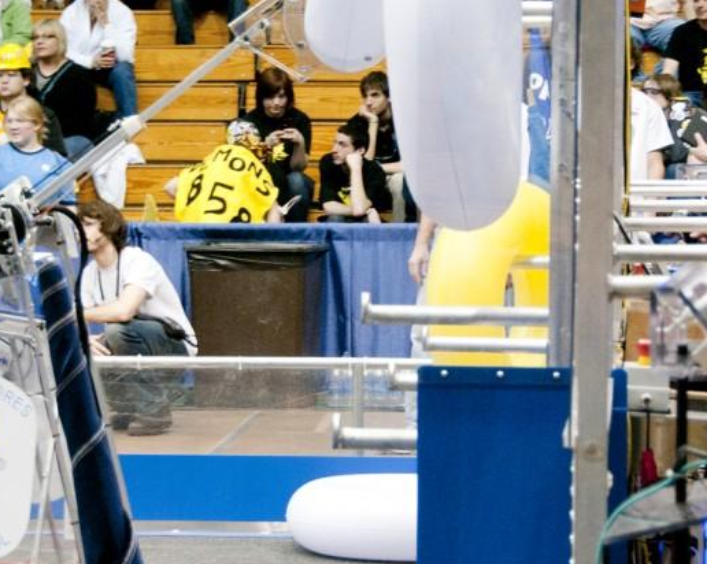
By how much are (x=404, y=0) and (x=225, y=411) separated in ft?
13.9

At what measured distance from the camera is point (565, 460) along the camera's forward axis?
142 inches

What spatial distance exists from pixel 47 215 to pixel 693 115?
5402 millimetres

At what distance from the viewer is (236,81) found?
1507cm

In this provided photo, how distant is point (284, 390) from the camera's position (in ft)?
24.5

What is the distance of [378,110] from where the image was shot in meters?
12.0

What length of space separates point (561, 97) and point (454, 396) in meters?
0.64

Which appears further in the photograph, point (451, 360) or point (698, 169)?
point (698, 169)

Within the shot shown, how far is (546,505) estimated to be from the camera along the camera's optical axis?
3.60 meters

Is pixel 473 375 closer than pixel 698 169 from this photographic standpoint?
Yes

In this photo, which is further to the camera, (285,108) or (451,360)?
(285,108)

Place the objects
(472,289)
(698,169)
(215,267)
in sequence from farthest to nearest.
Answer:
(215,267) → (698,169) → (472,289)

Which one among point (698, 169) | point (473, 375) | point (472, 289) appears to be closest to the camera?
point (473, 375)

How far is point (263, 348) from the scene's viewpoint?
1078cm

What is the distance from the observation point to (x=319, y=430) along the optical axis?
768 cm

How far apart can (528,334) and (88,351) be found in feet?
9.53

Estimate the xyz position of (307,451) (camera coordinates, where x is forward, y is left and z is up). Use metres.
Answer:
(7.81, 0.17, -0.62)

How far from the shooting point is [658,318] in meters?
2.97

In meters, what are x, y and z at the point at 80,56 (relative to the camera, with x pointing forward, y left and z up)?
(14.07, 1.83, 1.51)

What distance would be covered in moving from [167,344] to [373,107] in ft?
10.2

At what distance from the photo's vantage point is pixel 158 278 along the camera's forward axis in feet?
31.0

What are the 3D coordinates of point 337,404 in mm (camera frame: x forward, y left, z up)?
(7517, 56, -435)

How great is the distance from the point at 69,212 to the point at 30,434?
1.74ft
